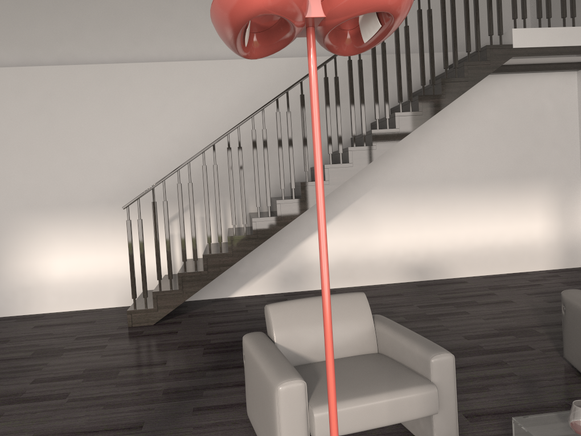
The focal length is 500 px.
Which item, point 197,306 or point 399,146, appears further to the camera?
point 399,146

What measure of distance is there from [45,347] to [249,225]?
2663mm

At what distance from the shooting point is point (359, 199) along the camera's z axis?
658 centimetres

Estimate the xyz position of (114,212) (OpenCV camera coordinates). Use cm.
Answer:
(-217, -6, 625)

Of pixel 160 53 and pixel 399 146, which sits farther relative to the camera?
pixel 160 53

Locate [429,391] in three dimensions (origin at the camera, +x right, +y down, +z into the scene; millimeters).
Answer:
(670, 835, 2473)

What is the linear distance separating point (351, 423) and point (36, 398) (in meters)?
2.50

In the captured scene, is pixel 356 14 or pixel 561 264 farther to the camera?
pixel 561 264

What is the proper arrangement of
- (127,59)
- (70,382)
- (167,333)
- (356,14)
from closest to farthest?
(356,14)
(70,382)
(167,333)
(127,59)

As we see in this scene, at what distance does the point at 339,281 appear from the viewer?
6.63m

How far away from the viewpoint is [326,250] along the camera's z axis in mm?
920

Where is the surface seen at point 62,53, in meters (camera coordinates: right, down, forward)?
(-3.19, -2.30, 6.99)

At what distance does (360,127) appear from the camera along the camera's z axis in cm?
652

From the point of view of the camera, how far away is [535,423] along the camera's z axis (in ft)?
7.19

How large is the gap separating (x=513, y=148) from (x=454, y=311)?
9.16ft

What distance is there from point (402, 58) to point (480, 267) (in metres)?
2.98

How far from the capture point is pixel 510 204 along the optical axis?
682 cm

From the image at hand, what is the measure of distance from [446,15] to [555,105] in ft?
6.93

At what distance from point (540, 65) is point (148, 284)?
19.1 ft

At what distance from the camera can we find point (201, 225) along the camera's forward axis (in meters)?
6.38

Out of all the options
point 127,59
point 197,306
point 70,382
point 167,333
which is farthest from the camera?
point 127,59

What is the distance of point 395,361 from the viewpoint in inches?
112

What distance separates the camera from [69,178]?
20.2ft
